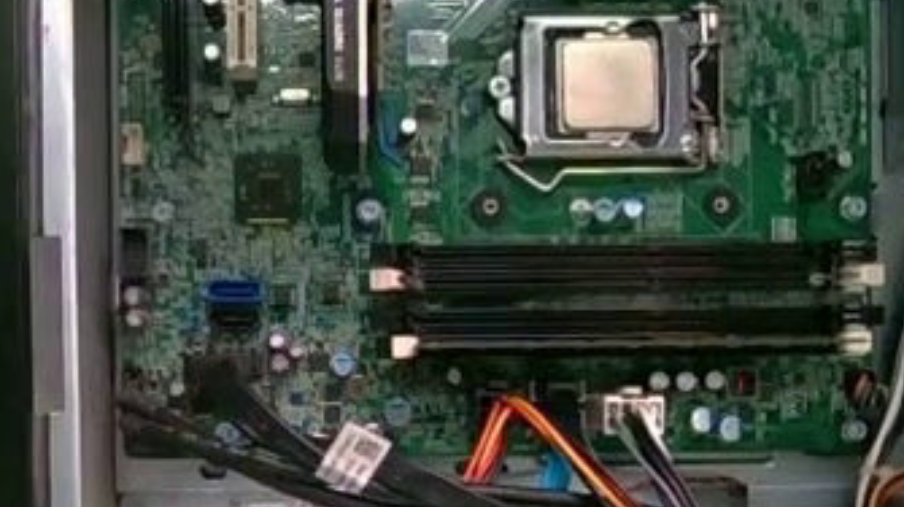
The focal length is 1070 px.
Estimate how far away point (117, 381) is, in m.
0.34
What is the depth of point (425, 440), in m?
0.34
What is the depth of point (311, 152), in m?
0.34
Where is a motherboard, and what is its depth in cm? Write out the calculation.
Location: (500, 25)
Endpoints: (120, 99), (872, 99)
Apparent size = 872 − 120 = 752 px
Physical size ≈ 24.3 cm
Distance from the camera = focal length × physical size ÷ apparent size = 1070 × 24.3 ÷ 752 = 34.6 cm
